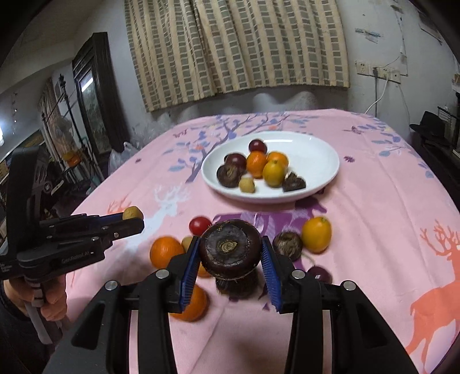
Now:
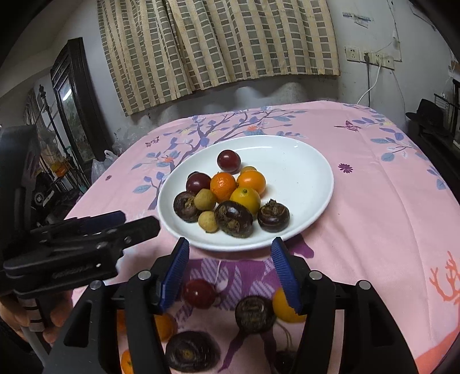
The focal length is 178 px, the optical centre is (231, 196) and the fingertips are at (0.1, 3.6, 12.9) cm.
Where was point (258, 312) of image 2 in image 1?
[291, 240]
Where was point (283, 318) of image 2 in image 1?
[310, 249]
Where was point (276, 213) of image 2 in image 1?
[296, 181]
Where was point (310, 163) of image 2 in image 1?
[321, 152]
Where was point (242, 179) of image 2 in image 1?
[271, 157]
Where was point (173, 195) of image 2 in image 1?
[214, 168]
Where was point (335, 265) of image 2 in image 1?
[343, 215]
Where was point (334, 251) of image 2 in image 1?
[341, 208]
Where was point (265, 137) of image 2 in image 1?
[286, 133]
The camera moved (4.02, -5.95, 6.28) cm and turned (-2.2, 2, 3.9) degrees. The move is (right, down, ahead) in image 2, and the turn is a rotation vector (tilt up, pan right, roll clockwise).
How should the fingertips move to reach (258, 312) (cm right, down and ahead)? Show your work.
In image 1: (291, 240)
Lens distortion: too large to triangulate
Estimated depth ≈ 12.3 cm
Right of the camera ≈ 2.2 cm
Down from the camera ≈ 9.6 cm
Offset = (right, down, depth) − fingertips = (2.2, 9.6, 12.3) − (0.1, 3.6, 12.9) = (2.1, 6.0, -0.6) cm
If I closed now, would that point be between the fingertips? no
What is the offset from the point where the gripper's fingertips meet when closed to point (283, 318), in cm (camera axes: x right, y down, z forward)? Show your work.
In image 1: (310, 249)
Lens distortion: too large to triangulate
Estimated depth ≈ 11.3 cm
Right of the camera ≈ 4.2 cm
Down from the camera ≈ 9.8 cm
Offset = (right, down, depth) − fingertips = (4.2, 9.8, 11.3) − (0.1, 3.6, 12.9) = (4.1, 6.2, -1.6) cm
If I closed now, would that point be between the fingertips? no
